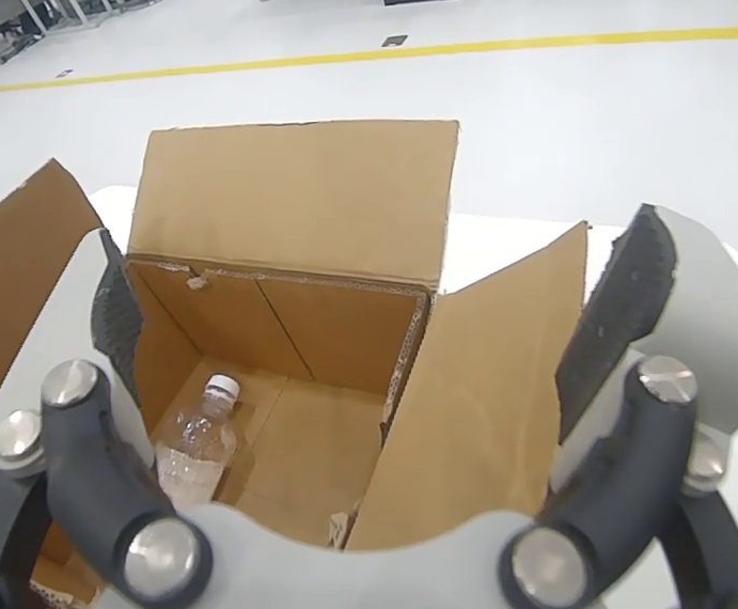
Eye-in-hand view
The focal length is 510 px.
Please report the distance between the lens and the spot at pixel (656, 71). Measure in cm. 171.6 cm
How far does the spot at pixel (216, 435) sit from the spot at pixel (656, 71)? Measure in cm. 195.1 cm
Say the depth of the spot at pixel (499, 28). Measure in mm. 2222 mm
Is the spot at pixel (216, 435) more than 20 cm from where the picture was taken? yep
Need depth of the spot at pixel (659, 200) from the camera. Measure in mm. 1353 mm
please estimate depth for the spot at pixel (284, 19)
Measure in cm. 300.2 cm
